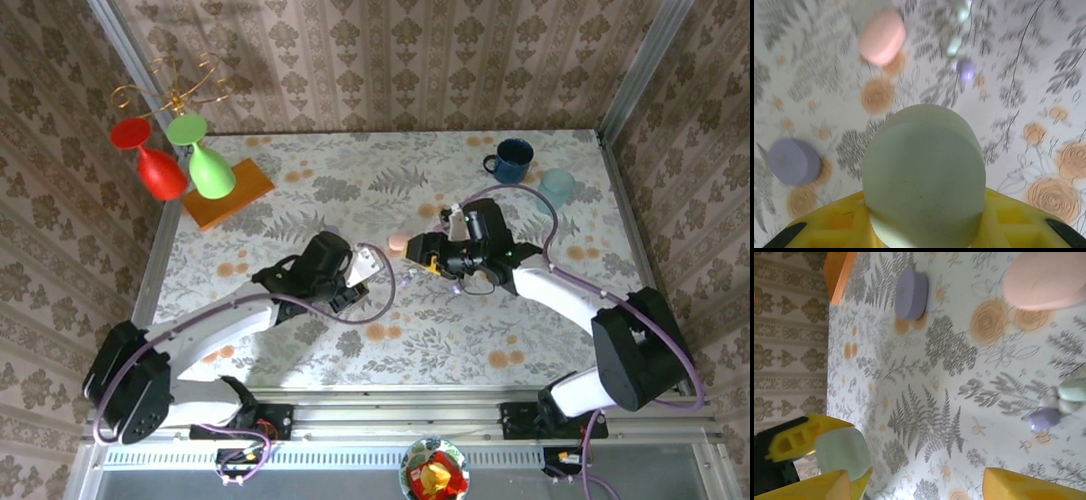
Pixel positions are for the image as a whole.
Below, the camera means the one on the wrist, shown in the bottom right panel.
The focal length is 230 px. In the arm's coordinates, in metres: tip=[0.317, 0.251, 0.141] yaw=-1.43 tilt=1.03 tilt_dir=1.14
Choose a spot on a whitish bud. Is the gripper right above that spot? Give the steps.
Whitish bud: pixel (1062, 405)
Where the gripper would land: (1056, 442)
Gap right in the picture ≈ 0.009 m
Gap up in the picture ≈ 0.027 m
Picture right, in the arm's axes = (cos(yaw), sin(yaw)) = (cos(-1.43), sin(-1.43)) = (0.140, -0.990)
Picture up, in the arm's axes = (-sin(yaw), cos(yaw)) = (0.990, 0.140)
Move = gap right × picture right + gap up × picture up = 0.009 × (0.140, -0.990) + 0.027 × (0.990, 0.140) = (0.028, -0.005) m
Goal = tip + move = (0.317, 0.251) + (0.028, -0.005) = (0.345, 0.246) m
Length of the move = √(0.028² + (-0.005)²) = 0.028 m
Lined up (within 0.02 m)? 0.028 ≥ 0.02, so no
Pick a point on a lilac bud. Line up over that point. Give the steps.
Lilac bud: pixel (1044, 419)
Where the gripper would land: (1056, 442)
Gap right in the picture ≈ -0.002 m
Gap up in the picture ≈ 0.017 m
Picture right, in the arm's axes = (cos(yaw), sin(yaw)) = (cos(-1.43), sin(-1.43)) = (0.140, -0.990)
Picture up, in the arm's axes = (-sin(yaw), cos(yaw)) = (0.990, 0.140)
Move = gap right × picture right + gap up × picture up = -0.002 × (0.140, -0.990) + 0.017 × (0.990, 0.140) = (0.017, 0.004) m
Goal = tip + move = (0.317, 0.251) + (0.017, 0.004) = (0.334, 0.255) m
Length of the move = √(0.017² + 0.004²) = 0.017 m
Lined up before moving (within 0.02 m)? 0.017 < 0.02, so yes
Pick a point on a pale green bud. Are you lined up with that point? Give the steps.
Pale green bud: pixel (1078, 391)
Where the gripper would land: (1056, 442)
Gap right in the picture ≈ 0.020 m
Gap up in the picture ≈ 0.037 m
Picture right, in the arm's axes = (cos(yaw), sin(yaw)) = (cos(-1.43), sin(-1.43)) = (0.140, -0.990)
Picture up, in the arm's axes = (-sin(yaw), cos(yaw)) = (0.990, 0.140)
Move = gap right × picture right + gap up × picture up = 0.020 × (0.140, -0.990) + 0.037 × (0.990, 0.140) = (0.039, -0.015) m
Goal = tip + move = (0.317, 0.251) + (0.039, -0.015) = (0.356, 0.236) m
Length of the move = √(0.039² + (-0.015)²) = 0.042 m
Lined up (within 0.02 m)? 0.042 ≥ 0.02, so no
